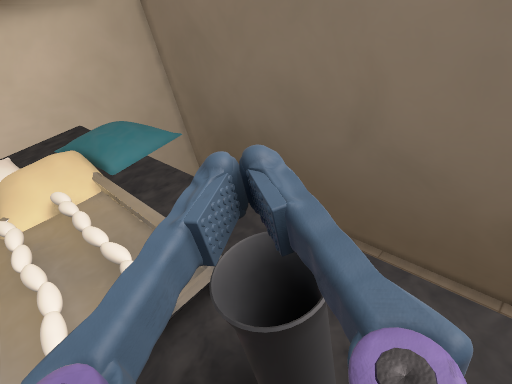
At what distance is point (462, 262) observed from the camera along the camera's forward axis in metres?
1.16

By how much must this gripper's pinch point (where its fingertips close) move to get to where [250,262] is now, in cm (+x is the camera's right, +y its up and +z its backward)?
(0.0, -6.7, -12.8)

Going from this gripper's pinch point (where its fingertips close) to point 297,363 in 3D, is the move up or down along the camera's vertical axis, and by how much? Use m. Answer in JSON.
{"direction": "down", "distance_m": 0.132}

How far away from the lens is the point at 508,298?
1105 mm

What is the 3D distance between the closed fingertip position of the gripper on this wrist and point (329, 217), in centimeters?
5.5

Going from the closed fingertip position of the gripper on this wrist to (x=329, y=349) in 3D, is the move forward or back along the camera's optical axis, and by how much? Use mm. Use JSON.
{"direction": "forward", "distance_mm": 120}

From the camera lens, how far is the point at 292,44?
3.841ft

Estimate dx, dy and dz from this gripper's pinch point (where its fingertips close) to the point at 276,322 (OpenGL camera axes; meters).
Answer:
(0.026, -0.140, -0.180)

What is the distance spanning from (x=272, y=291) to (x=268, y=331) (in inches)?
4.01

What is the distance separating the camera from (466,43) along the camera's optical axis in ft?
2.62

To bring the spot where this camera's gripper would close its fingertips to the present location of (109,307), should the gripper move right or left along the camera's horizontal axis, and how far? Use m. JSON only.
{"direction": "left", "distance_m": 0.032}

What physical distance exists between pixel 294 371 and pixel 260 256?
8.9 cm

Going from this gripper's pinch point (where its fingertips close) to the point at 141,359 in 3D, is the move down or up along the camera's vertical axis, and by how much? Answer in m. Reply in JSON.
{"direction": "down", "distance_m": 0.050}

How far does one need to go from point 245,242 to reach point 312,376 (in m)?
0.12

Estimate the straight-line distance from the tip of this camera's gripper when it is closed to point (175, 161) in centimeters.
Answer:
211.8

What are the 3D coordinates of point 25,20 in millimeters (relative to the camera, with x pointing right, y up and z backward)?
(-1046, 778, -1404)

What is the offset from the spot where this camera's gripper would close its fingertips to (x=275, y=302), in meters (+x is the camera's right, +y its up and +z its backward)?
(0.024, -0.114, -0.163)

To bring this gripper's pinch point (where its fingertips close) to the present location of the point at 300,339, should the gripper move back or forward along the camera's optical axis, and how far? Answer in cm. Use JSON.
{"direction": "forward", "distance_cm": 7.5}

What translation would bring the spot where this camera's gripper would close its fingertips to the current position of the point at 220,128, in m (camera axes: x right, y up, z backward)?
(-0.205, 0.369, -1.699)

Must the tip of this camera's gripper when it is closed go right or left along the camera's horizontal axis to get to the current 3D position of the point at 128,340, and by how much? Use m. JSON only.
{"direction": "left", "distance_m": 0.026}
